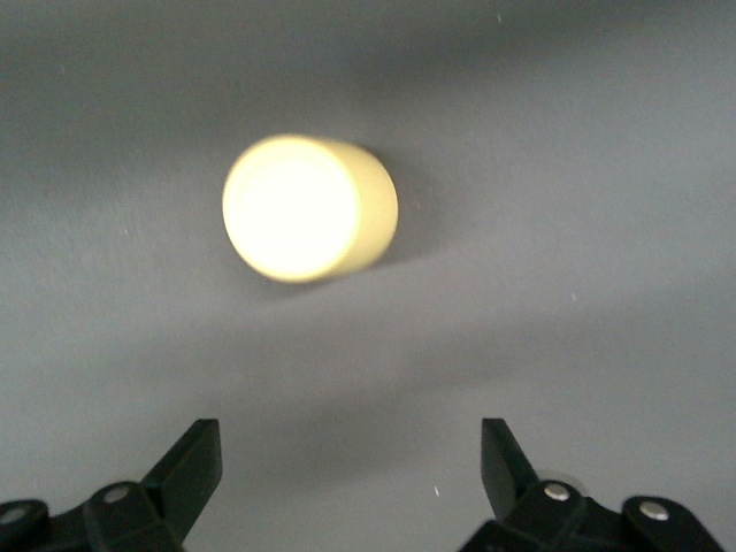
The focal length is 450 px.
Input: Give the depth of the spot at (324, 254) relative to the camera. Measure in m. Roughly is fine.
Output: 0.18 m
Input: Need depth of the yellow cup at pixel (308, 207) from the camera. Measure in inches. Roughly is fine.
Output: 7 in
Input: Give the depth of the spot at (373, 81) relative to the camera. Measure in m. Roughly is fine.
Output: 0.25 m
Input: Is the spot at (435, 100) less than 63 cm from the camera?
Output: Yep
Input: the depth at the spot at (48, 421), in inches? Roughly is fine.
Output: 11 in
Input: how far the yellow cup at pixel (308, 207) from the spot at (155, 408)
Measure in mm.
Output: 189 mm
